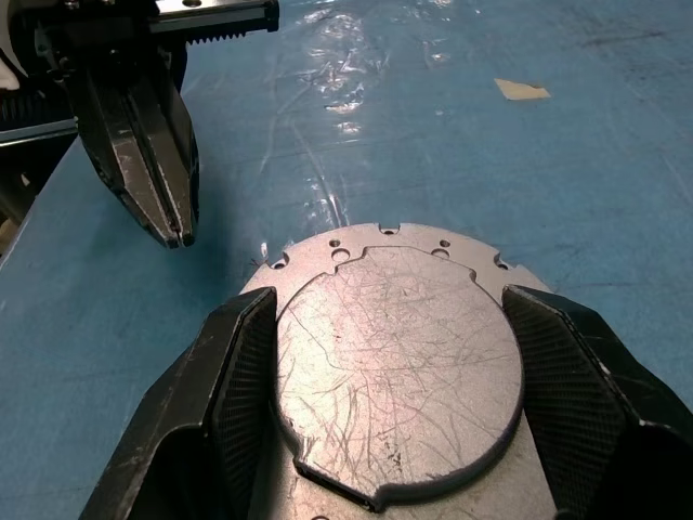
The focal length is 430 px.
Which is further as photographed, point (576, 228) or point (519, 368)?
point (576, 228)

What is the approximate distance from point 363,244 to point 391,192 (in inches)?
3.60

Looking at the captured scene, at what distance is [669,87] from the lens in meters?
0.235

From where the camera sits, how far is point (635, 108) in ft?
0.738

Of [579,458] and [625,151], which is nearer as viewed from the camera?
[579,458]

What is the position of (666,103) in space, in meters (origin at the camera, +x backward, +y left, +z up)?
(-0.225, -0.172, 0.083)

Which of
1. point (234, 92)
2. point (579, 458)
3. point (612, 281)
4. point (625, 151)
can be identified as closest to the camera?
point (579, 458)

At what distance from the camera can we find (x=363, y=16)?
343 millimetres

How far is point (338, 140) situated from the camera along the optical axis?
23.7 centimetres

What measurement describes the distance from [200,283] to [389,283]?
104mm

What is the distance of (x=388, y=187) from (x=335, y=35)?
186 mm

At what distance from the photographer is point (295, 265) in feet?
0.373

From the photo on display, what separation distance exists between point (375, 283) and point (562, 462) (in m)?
0.051

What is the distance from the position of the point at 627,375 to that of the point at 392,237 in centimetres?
6.5

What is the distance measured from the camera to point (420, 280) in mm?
102

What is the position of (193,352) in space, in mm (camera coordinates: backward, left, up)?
(-74, 26, -16)

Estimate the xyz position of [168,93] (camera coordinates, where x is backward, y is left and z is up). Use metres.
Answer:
(-0.135, 0.055, 0.053)

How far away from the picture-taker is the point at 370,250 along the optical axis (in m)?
0.110

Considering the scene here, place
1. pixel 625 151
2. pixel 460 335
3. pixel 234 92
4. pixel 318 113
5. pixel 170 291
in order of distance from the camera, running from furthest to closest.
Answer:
1. pixel 234 92
2. pixel 318 113
3. pixel 625 151
4. pixel 170 291
5. pixel 460 335

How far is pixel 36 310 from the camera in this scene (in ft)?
0.583

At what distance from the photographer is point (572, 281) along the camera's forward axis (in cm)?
15.6

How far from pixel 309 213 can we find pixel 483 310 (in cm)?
11.9

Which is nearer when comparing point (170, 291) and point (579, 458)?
point (579, 458)
